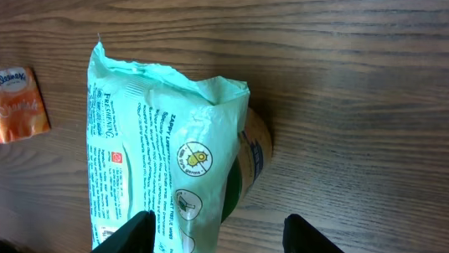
Q: Please state the horizontal and vertical adjustment that aligns the gripper's axis with the packet at pixel (167, 120).
A. left 19mm and down 33mm B. left 19mm and up 33mm
A: B
Q: What's the distance to the orange Kleenex tissue pack from the camera position?
A. 399mm B. 283mm
A: B
Q: Which way, and how far, should the hand shift sideways to be centered on the orange Kleenex tissue pack?
A. right 227mm B. left 227mm
A: B
Q: How far ahead of your fingertips is the packet at pixel (167, 120), counting only the way the gripper faces?
A: 18mm
